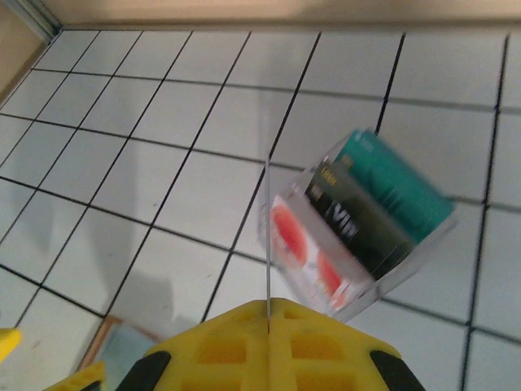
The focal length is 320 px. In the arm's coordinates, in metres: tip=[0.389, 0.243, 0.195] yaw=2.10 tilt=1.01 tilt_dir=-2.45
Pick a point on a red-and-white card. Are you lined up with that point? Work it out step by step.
Red-and-white card: pixel (306, 252)
Spot straight below the gripper: (329, 358)
Offset right in the image ≈ -0.005 m
Offset up in the image ≈ 0.069 m
Image right, in the arm's axes = (cos(yaw), sin(yaw)) = (cos(2.10), sin(2.10)) = (-0.505, 0.863)
Image up, in the arm's axes = (-sin(yaw), cos(yaw)) = (-0.863, -0.505)
Move = offset right × image right + offset up × image up = -0.005 × (-0.505, 0.863) + 0.069 × (-0.863, -0.505) = (-0.057, -0.039) m
Target = tip + move = (0.389, 0.243) + (-0.057, -0.039) = (0.332, 0.204) m
Distance to move = √((-0.057)² + (-0.039)²) = 0.069 m
Lined up (within 0.02 m)? 0.069 ≥ 0.02, so no
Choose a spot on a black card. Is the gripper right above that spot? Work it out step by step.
Black card: pixel (358, 223)
Spot straight below the gripper: (329, 358)
Offset right in the image ≈ 0.036 m
Offset up in the image ≈ 0.084 m
Image right, in the arm's axes = (cos(yaw), sin(yaw)) = (cos(2.10), sin(2.10)) = (-0.505, 0.863)
Image up, in the arm's axes = (-sin(yaw), cos(yaw)) = (-0.863, -0.505)
Move = offset right × image right + offset up × image up = 0.036 × (-0.505, 0.863) + 0.084 × (-0.863, -0.505) = (-0.091, -0.011) m
Target = tip + move = (0.389, 0.243) + (-0.091, -0.011) = (0.298, 0.232) m
Distance to move = √((-0.091)² + (-0.011)²) = 0.092 m
Lined up (within 0.02 m)? 0.092 ≥ 0.02, so no
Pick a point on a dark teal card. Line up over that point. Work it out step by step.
Dark teal card: pixel (395, 187)
Spot straight below the gripper: (329, 358)
Offset right in the image ≈ 0.065 m
Offset up in the image ≈ 0.102 m
Image right, in the arm's axes = (cos(yaw), sin(yaw)) = (cos(2.10), sin(2.10)) = (-0.505, 0.863)
Image up, in the arm's axes = (-sin(yaw), cos(yaw)) = (-0.863, -0.505)
Move = offset right × image right + offset up × image up = 0.065 × (-0.505, 0.863) + 0.102 × (-0.863, -0.505) = (-0.121, 0.005) m
Target = tip + move = (0.389, 0.243) + (-0.121, 0.005) = (0.268, 0.248) m
Distance to move = √((-0.121)² + 0.005²) = 0.121 m
Lined up already (within 0.02 m)? 0.121 ≥ 0.02, so no
